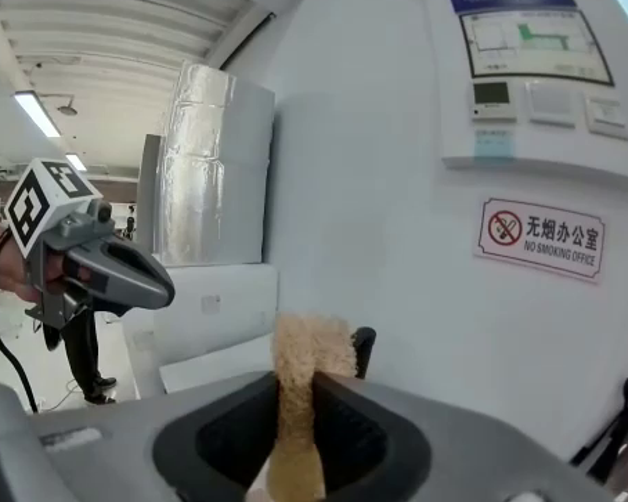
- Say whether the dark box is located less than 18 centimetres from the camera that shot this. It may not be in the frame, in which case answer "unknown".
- unknown
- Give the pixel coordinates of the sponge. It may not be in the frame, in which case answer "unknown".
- (306, 357)
